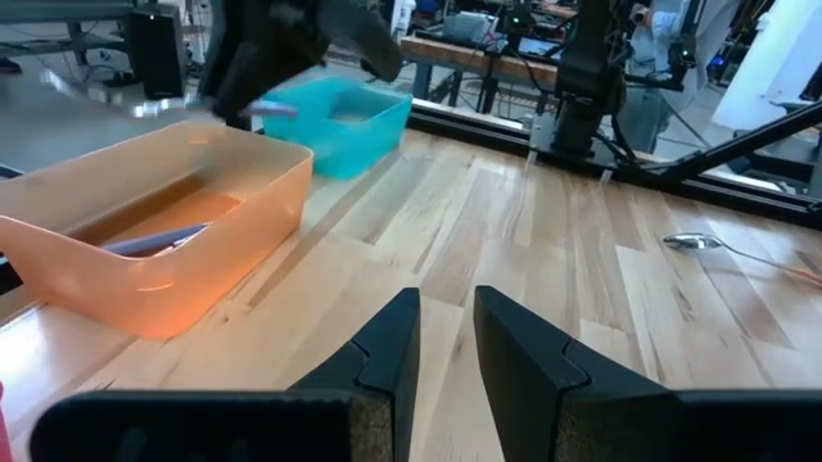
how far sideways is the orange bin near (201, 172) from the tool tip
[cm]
20.9 to the left

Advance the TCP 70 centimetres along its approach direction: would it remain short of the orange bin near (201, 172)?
No

